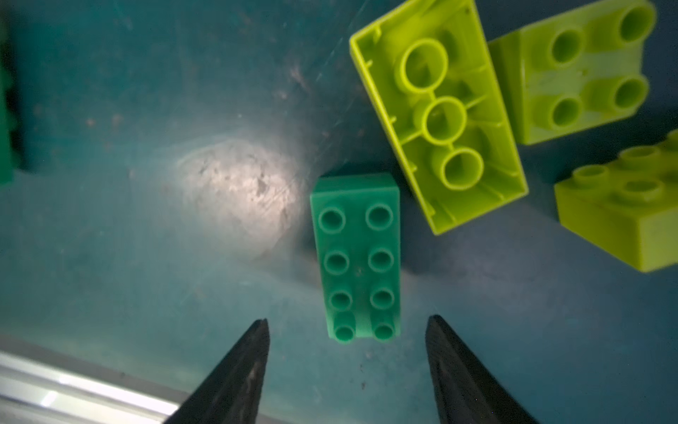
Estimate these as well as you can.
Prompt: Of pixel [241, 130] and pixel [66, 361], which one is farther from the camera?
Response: pixel [66, 361]

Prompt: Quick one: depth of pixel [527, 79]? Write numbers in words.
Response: seventy millimetres

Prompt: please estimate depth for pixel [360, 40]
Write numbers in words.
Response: seventy-two millimetres

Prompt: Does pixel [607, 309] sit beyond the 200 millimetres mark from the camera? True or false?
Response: false

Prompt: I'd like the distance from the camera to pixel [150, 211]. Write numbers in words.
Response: one hundred eleven millimetres

